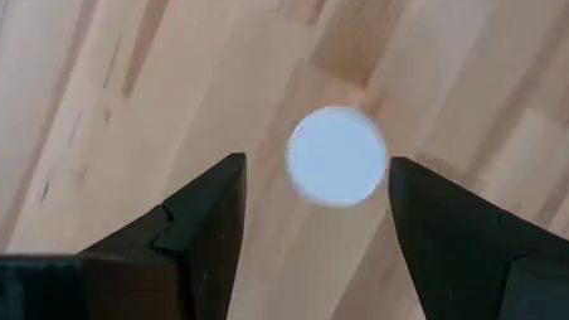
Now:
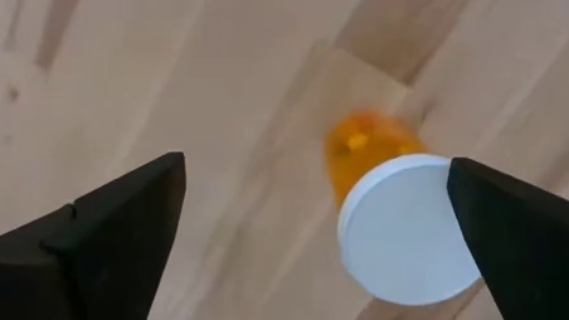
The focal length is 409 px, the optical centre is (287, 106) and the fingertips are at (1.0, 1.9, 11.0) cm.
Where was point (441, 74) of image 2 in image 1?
[385, 78]
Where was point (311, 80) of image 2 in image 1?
[296, 89]
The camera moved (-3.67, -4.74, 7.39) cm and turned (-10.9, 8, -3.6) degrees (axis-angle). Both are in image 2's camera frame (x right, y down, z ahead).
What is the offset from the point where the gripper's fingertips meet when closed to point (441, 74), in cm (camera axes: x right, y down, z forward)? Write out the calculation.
Match in image 1: (385, 78)
Lens distortion: small
Without the rotation = (385, 78) rotated by (10.9, -8, 3.6) degrees = (332, 4)
Shift in x = 332 − 441 = -109 px
Pixels from centre = 332 − 287 = 45 px
Depth = (focal length × move right − pixels from centre × move ahead) ÷ shift = (409 × (-3.67) − 45 × 7.39) ÷ (-109) = (-1501.03 − 332.55) ÷ (-109) = -1833.58 ÷ (-109) = 16.8 cm
Right of the camera = (x − centre x) × depth ÷ focal length = (441 − 287) × 16.8 ÷ 409 = 6.3 cm
Down from the camera = (y − centre y) × depth ÷ focal length = (74 − 106) × 16.8 ÷ 409 = -1.3 cm
From the fingertips = (right, down, depth) − fingertips = (6.3, -1.3, 16.8) − (1.0, 1.9, 11.0) = (5.3, -3.2, 5.8) cm
Would closing now pinch that exact spot? no
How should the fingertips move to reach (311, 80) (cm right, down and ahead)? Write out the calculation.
Match in image 1: (296, 89)
Lens distortion: small
Without the rotation = (296, 89) rotated by (10.9, -8, 3.6) degrees = (242, 8)
Shift in y = 8 − 80 = -72 px
Pixels from centre = 8 − 106 = -98 px
Depth = (focal length × move down − pixels from centre × move ahead) ÷ shift = (409 × (-4.74) − (-98) × 7.39) ÷ (-72) = (-1938.66 − (-724.22)) ÷ (-72) = -1214.44 ÷ (-72) = 16.9 cm
Right of the camera = (x − centre x) × depth ÷ focal length = (311 − 287) × 16.9 ÷ 409 = 1.0 cm
Down from the camera = (y − centre y) × depth ÷ focal length = (80 − 106) × 16.9 ÷ 409 = -1.1 cm
From the fingertips = (right, down, depth) − fingertips = (1.0, -1.1, 16.9) − (1.0, 1.9, 11.0) = (0.0, -3.0, 5.9) cm
Would closing now pinch that exact spot? no
